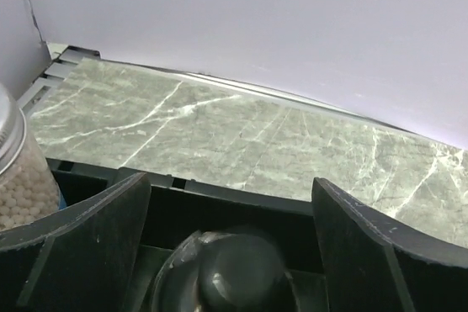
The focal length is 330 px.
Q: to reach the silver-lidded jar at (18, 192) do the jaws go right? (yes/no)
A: no
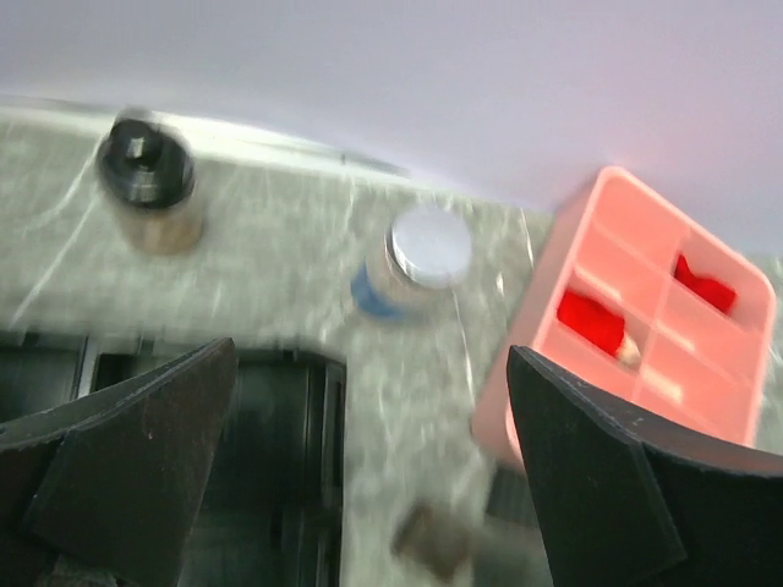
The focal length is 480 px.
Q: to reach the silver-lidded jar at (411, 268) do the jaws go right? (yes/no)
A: yes
